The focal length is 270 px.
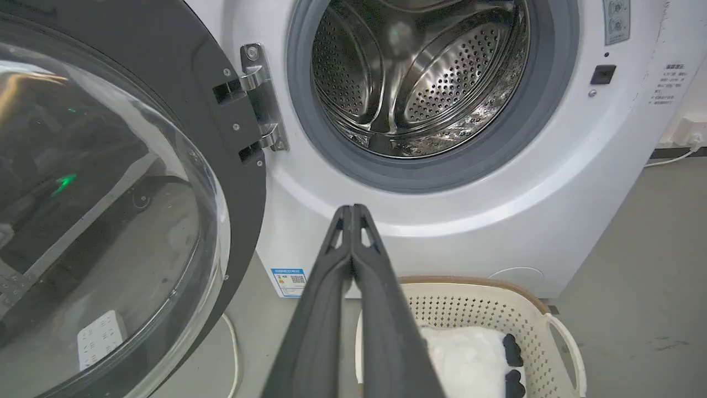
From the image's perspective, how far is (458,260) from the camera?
49.0 centimetres

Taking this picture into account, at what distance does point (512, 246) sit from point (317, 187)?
0.349 meters

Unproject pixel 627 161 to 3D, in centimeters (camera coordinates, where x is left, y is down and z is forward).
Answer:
(-37.1, -4.1, 34.3)

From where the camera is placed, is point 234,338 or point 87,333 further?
point 234,338

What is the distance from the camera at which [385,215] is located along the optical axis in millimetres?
463

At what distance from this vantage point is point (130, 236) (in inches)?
10.49

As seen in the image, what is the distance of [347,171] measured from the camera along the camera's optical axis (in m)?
0.418

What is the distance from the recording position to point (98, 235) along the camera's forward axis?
24.3 centimetres

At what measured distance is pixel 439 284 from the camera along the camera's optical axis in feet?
1.612

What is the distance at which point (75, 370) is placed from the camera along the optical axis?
0.804 ft

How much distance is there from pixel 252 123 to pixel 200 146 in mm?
67

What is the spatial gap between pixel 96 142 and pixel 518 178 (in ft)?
1.602

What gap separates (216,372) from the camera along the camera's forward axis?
54.5cm

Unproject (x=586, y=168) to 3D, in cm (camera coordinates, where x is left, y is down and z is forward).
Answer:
(-32.2, -3.3, 35.5)

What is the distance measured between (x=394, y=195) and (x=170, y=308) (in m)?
0.328

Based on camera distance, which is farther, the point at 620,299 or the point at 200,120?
the point at 620,299

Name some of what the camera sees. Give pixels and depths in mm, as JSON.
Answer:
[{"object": "open door", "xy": [110, 210], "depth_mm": 239}, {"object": "plush laundry", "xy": [469, 359], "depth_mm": 398}, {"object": "basket", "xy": [530, 314], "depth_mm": 442}]

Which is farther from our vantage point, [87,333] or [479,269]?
[479,269]
